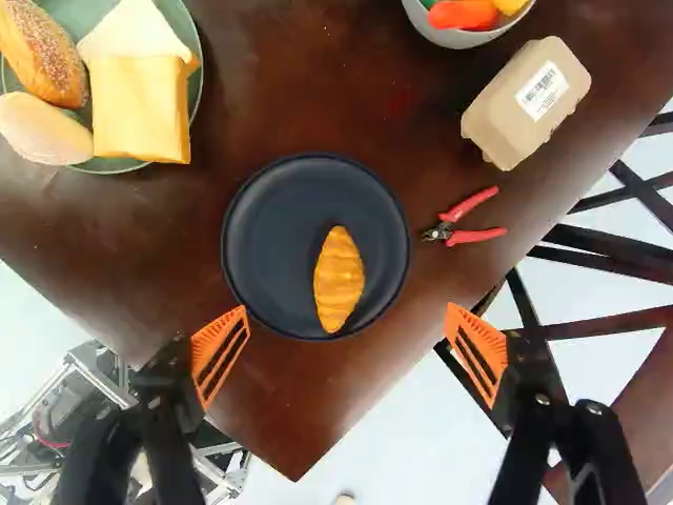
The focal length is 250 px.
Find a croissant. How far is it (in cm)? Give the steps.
Position in the image: (339, 280)
Edge pixels: (338, 226), (338, 329)
Span in the image = 329 - 226 = 103 px
Actual span ≈ 14.2 cm
Depth = focal length · actual span / span in the image = 250 · 14.2 / 103 = 34.5 cm
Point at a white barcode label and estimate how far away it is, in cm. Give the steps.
Position in the image: (542, 92)
Edge pixels: (531, 78), (555, 102)
Span in the image = √((555 - 531)² + (102 - 78)²) = 34 px
Actual span ≈ 4.0 cm
Depth = focal length · actual span / span in the image = 250 · 4.0 / 34 = 29.4 cm
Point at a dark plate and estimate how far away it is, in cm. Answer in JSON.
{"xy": [258, 242], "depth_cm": 35.6}
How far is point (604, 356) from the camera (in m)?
1.167
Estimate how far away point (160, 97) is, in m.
0.283
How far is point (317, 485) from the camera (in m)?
1.306
